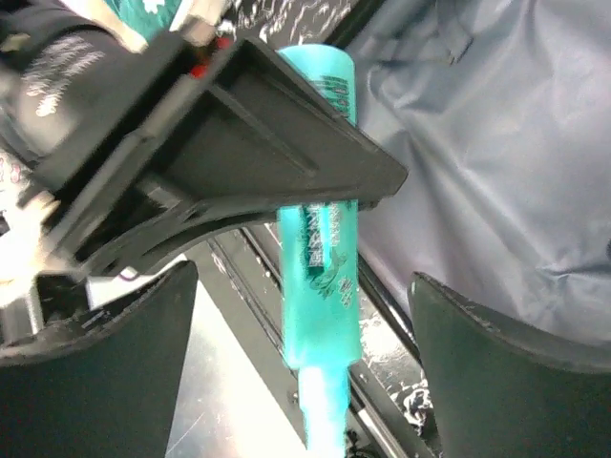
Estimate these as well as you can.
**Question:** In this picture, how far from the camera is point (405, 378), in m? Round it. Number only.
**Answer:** 0.46

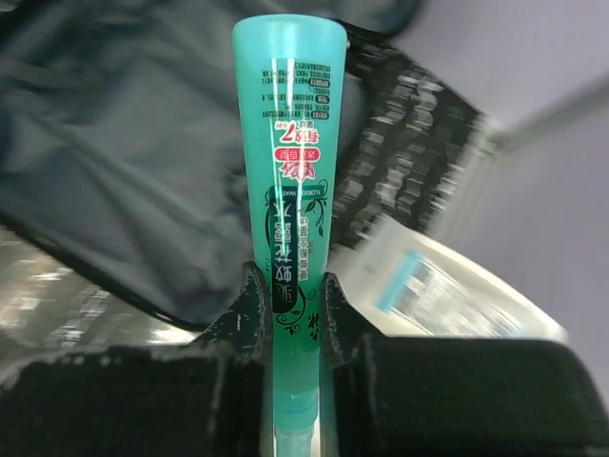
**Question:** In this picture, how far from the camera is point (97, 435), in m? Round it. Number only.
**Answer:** 0.03

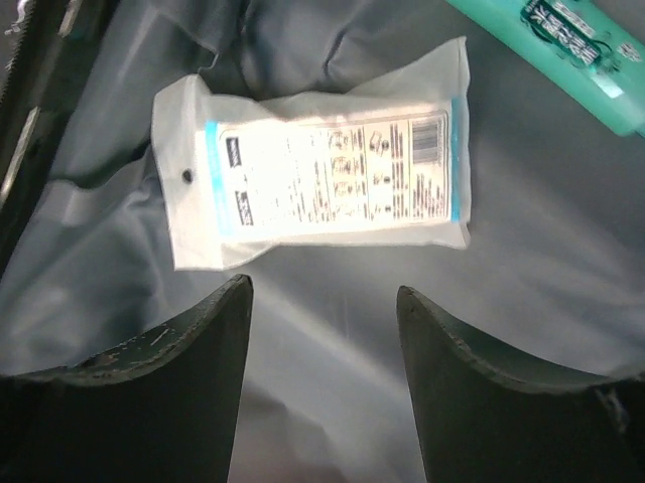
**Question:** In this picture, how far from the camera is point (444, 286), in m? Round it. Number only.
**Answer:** 0.22

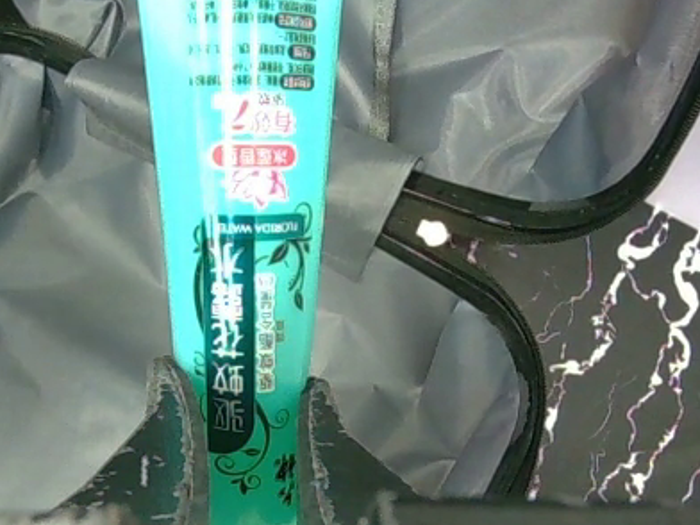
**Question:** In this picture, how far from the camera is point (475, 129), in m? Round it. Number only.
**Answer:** 0.39

